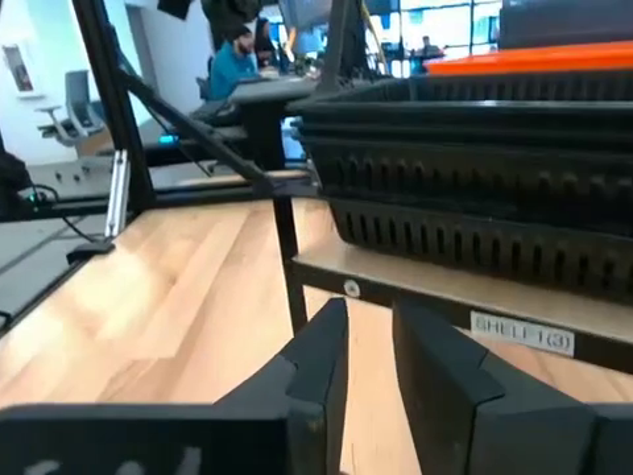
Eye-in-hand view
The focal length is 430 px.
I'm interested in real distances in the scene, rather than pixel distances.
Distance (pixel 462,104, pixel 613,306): 8.5 cm
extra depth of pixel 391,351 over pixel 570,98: 14.3 cm
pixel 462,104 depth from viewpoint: 13.6 cm
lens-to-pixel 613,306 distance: 13.9 cm
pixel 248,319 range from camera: 42.2 cm
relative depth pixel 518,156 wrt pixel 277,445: 9.7 cm
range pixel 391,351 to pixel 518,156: 25.3 cm
